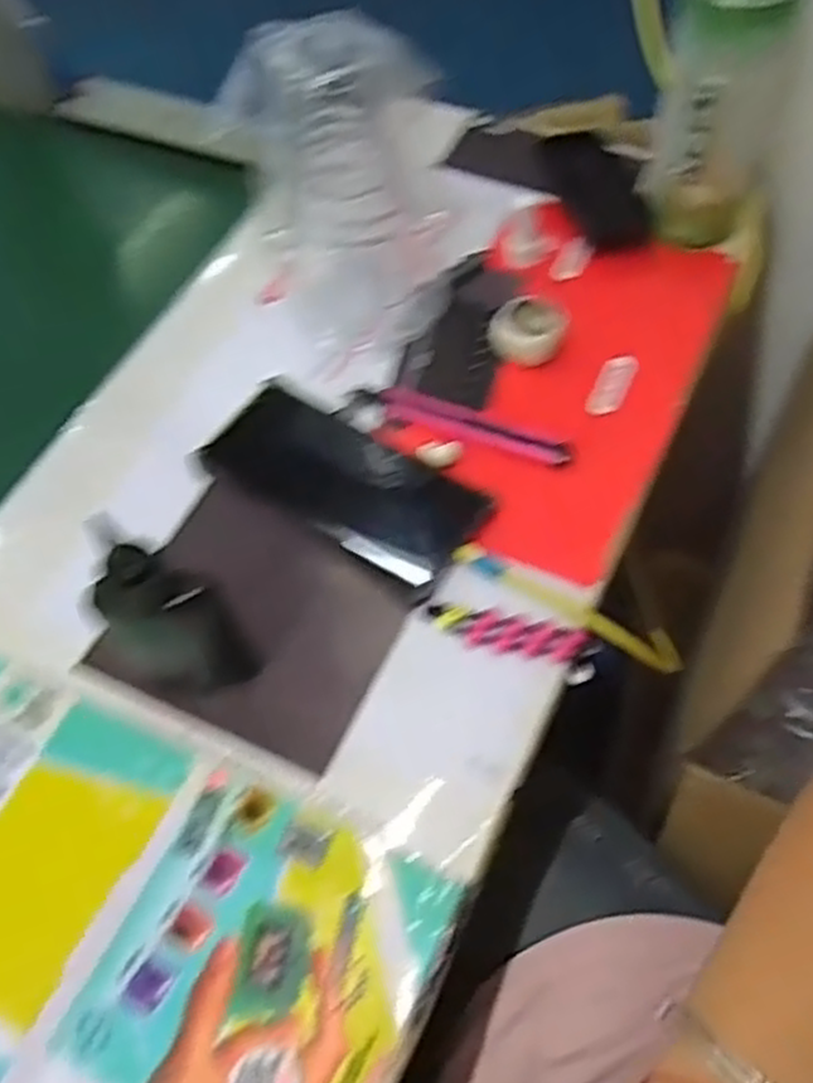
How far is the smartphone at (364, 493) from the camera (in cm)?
50.7
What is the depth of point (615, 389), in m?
0.539
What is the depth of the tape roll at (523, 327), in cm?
55.0
